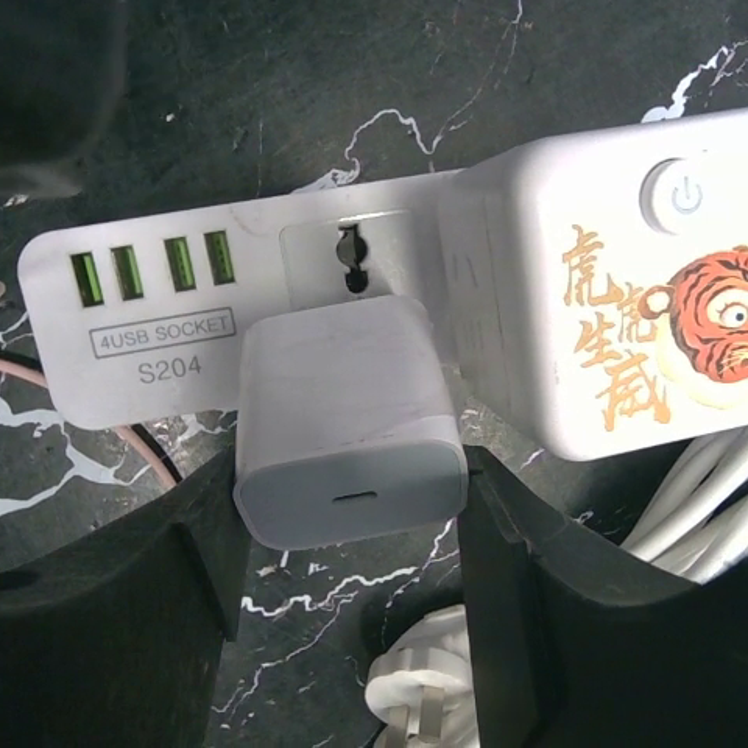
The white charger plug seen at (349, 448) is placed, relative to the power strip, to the right in this shot.
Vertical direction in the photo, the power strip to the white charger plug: down.
